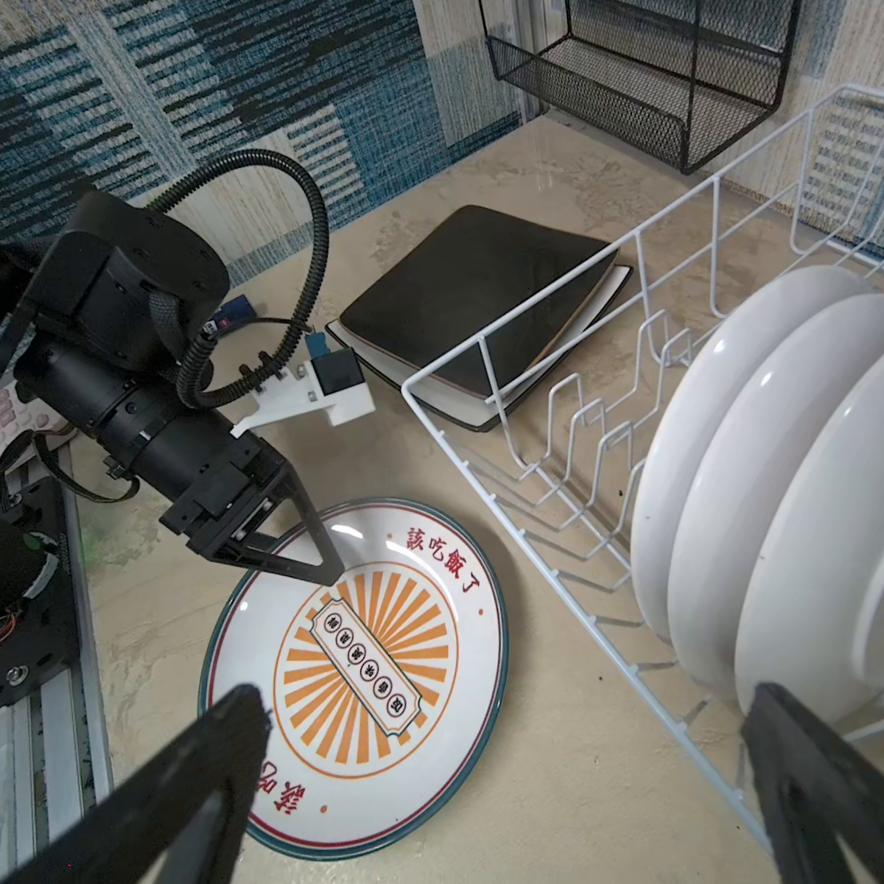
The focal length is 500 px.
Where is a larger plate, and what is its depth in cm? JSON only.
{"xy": [807, 376], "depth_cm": 19.1}
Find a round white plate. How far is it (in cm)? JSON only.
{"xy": [375, 658], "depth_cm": 33.1}
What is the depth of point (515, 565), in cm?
35.7
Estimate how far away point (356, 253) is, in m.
0.611
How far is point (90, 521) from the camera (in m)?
0.447
